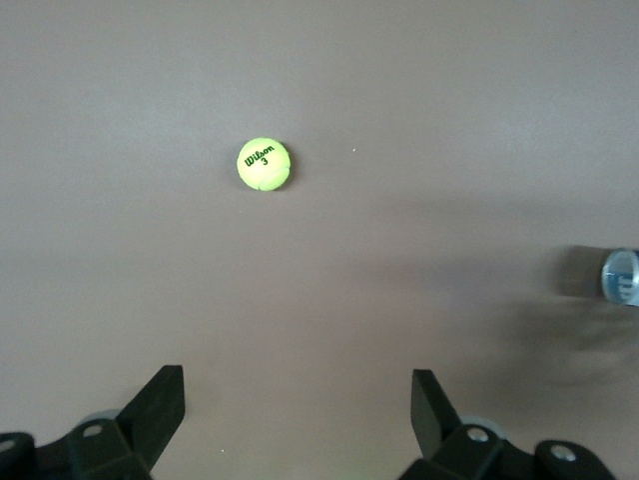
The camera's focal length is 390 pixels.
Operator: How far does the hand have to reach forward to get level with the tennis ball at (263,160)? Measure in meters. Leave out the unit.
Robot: 0.333
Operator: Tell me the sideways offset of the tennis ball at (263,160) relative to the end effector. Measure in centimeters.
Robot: left: 6.5
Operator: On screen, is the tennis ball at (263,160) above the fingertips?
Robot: yes
